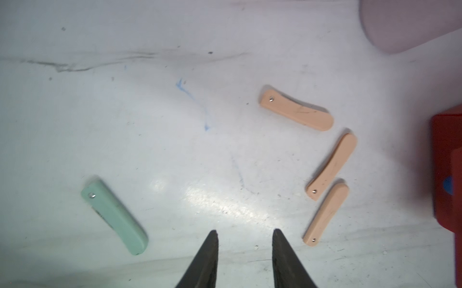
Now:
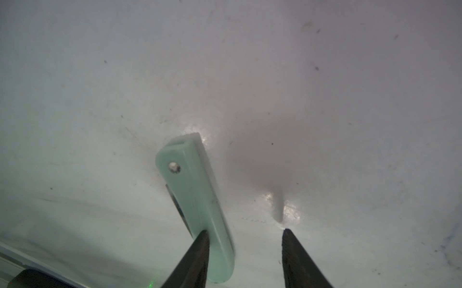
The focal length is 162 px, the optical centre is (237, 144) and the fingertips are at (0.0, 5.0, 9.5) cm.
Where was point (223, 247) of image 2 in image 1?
[134, 231]
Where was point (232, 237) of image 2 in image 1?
[140, 223]
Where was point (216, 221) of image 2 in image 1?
[124, 216]
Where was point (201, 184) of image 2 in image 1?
[108, 199]
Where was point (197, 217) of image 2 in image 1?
[114, 218]
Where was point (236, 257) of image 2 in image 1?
[148, 236]
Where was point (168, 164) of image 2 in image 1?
[88, 195]
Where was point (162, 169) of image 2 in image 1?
[86, 198]
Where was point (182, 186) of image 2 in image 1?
[98, 203]
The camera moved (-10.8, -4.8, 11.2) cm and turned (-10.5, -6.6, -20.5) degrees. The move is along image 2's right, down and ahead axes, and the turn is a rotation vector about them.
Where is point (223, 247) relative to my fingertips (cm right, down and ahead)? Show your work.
Match in image 1: (134, 231)
Lens distortion: small
With the camera's turn undone = (134, 231) rotated by (10.5, 6.6, 20.5) degrees = (147, 160)
Disparity in y = 160 - 247 = -87 px
Pixels from centre = 160 - 144 = 16 px
Depth = (focal length * move down - pixels from centre * move ahead) / disparity = (162 * (-4.8) - 16 * 11.2) / (-87) = (-777.6 - 179.2) / (-87) = -956.8 / (-87) = 11.0 cm
Right of the camera ≈ -1.0 cm
Down from the camera ≈ 6.5 cm
From the fingertips = (right, down, depth) - fingertips = (-1.0, 6.5, 11.0) - (0.0, 5.0, 9.5) = (-1.0, 1.5, 1.5) cm
Is that point where the fingertips would close? no
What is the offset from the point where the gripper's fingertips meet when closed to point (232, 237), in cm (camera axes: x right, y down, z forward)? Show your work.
Match in image 1: (140, 223)
Lens distortion: small
With the camera's turn undone = (140, 223) rotated by (10.5, 6.6, 20.5) degrees = (154, 155)
Disparity in y = 155 - 237 = -82 px
Pixels from centre = 155 - 144 = 11 px
Depth = (focal length * move down - pixels from centre * move ahead) / disparity = (162 * (-4.8) - 11 * 11.2) / (-82) = (-777.6 - 123.2) / (-82) = -900.8 / (-82) = 11.0 cm
Right of the camera ≈ -0.3 cm
Down from the camera ≈ 5.9 cm
From the fingertips = (right, down, depth) - fingertips = (-0.3, 5.9, 11.0) - (0.0, 5.0, 9.5) = (-0.3, 0.9, 1.5) cm
Is that point where the fingertips would close? maybe
